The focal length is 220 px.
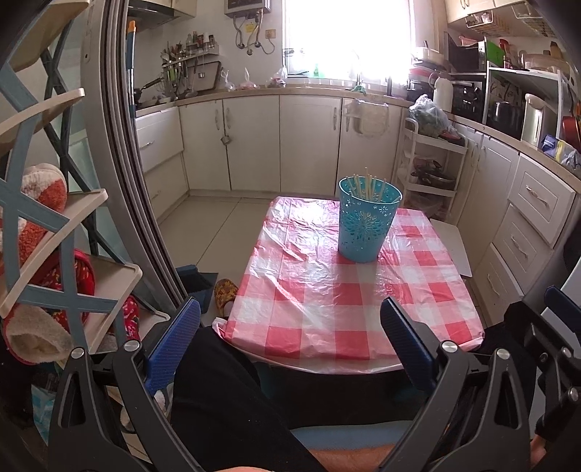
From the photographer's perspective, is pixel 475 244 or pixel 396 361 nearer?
pixel 396 361

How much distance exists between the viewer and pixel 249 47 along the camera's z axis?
1.33m

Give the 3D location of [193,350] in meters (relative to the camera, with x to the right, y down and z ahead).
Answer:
(-0.147, 0.176, 0.290)

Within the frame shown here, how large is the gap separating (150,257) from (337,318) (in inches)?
17.22

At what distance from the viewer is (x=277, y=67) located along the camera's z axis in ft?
4.64

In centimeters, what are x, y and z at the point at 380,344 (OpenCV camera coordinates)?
(15.0, 17.7, 31.3)

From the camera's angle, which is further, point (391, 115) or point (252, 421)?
point (391, 115)

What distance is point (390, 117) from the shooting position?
109.3 cm

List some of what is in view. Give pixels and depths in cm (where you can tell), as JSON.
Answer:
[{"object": "yellow patterned slipper", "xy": [225, 292], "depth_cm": 82.4}, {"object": "small bench", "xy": [348, 312], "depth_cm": 37.3}, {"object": "shelf rack", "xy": [69, 254]}, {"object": "teal plastic cup", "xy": [367, 221], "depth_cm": 40.7}]

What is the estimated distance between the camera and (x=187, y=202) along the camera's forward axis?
1.59 m

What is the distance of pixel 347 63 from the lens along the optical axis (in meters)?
1.38

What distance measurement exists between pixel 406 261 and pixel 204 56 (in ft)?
6.84

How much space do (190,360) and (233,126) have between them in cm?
136.4

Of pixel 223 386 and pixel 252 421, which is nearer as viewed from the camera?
pixel 252 421

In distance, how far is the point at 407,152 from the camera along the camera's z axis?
1.06 m

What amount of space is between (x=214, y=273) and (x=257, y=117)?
948 mm

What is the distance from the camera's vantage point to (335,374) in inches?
11.34

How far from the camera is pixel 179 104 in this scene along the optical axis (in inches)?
47.46
